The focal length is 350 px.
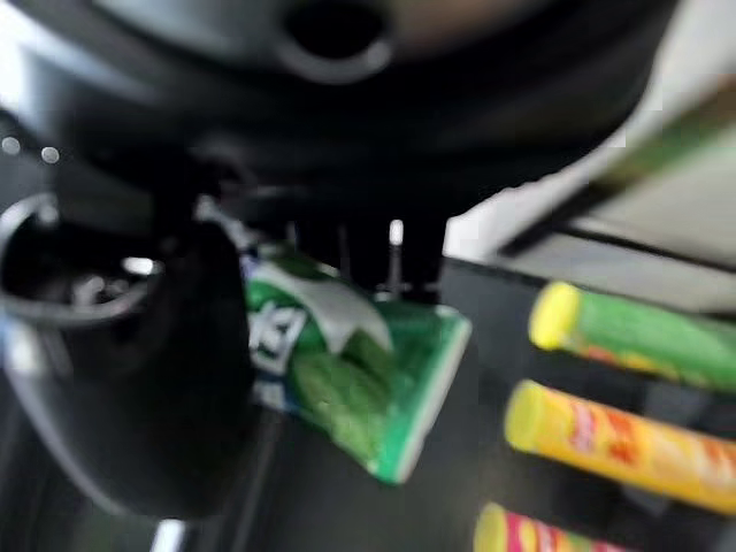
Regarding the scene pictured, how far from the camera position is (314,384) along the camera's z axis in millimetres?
95

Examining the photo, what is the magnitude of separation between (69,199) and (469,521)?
1.858 feet

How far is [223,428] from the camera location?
0.260ft

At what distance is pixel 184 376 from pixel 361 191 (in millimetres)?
48

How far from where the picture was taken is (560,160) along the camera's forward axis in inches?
2.32

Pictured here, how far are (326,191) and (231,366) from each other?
0.045 m

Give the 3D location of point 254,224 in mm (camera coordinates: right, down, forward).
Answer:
(-37, -21, 114)

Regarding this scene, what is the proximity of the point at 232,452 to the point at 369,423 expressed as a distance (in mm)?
33

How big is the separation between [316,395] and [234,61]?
7.7 centimetres

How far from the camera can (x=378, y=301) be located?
10.4 centimetres

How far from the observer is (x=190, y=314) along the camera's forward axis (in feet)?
0.215

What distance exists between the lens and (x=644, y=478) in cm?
25.7

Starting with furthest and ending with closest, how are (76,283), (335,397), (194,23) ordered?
(335,397), (76,283), (194,23)

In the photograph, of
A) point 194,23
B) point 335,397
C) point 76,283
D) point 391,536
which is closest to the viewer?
point 194,23

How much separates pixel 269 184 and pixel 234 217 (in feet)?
0.112

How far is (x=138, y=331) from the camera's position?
0.187 feet

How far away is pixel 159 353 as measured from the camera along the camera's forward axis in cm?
6.1

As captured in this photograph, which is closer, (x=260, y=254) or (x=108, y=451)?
(x=108, y=451)

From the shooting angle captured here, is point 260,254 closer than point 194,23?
No

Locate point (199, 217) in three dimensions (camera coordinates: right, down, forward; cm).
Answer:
(-3.2, -1.3, 6.7)

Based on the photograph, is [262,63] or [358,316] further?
[358,316]

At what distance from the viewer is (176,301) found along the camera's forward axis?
0.204 feet

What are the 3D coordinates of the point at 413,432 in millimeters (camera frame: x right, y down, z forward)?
(11, 36, 85)
